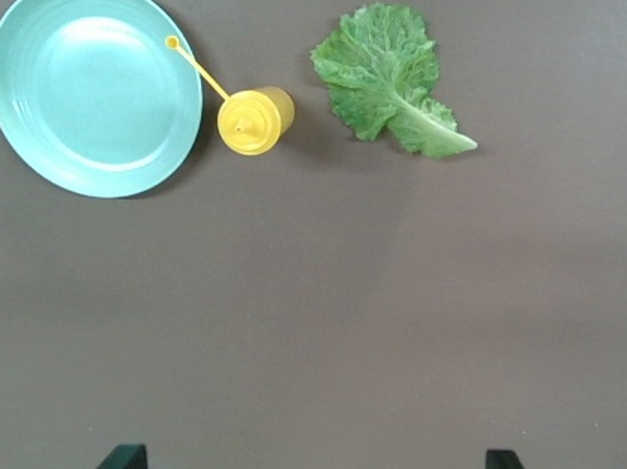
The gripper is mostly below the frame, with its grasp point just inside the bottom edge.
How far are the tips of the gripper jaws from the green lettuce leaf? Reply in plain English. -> The green lettuce leaf is located 0.441 metres from the end effector's fingertips.
